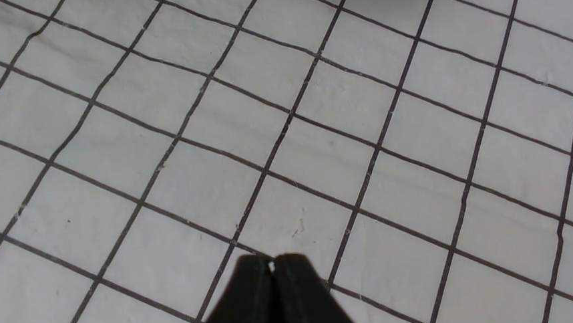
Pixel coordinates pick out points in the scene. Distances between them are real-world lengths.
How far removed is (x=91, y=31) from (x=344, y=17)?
0.145m

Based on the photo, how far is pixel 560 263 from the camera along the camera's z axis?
302 millimetres

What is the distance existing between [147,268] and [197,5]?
0.518ft

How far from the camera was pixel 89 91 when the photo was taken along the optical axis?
1.014 ft

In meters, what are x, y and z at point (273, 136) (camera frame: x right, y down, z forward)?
(-0.007, -0.013, 0.312)

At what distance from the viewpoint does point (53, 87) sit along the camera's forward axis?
0.307 metres

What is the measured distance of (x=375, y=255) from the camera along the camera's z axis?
0.290 metres

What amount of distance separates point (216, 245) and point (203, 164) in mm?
42

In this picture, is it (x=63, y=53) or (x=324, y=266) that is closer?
(x=324, y=266)

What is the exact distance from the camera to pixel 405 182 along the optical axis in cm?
31.0

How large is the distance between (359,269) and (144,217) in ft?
0.339

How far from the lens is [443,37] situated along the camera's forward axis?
0.359 metres

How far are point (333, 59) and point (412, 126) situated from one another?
5.7 centimetres

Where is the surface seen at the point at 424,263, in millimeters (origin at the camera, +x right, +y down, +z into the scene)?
(65, 48, 292)

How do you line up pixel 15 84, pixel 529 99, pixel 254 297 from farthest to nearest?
pixel 529 99, pixel 15 84, pixel 254 297

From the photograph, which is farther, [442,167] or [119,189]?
[442,167]

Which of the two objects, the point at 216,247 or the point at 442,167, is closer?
the point at 216,247

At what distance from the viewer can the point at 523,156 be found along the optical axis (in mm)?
327

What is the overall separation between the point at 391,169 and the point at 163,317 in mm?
134

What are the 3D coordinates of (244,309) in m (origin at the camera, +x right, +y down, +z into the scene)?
(-0.006, 0.023, 0.093)

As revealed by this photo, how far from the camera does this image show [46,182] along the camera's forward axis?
0.283 meters

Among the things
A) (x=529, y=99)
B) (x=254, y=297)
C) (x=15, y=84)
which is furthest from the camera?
(x=529, y=99)

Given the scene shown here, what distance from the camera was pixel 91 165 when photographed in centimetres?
29.0
